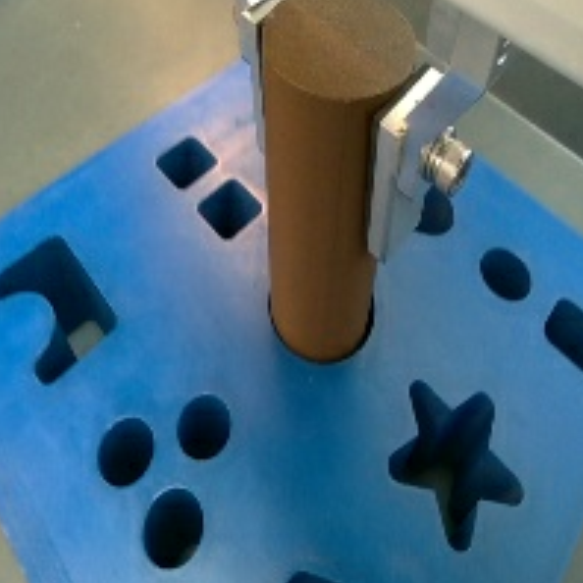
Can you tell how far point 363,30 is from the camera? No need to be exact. Roughly 11 cm.
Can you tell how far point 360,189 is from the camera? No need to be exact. Roughly 12 cm.
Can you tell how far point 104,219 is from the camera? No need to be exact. Roughly 20 cm.
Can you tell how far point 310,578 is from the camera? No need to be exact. Roughly 14 cm.
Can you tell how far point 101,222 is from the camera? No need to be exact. Roughly 20 cm.
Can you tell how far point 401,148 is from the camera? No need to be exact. Roughly 10 cm.
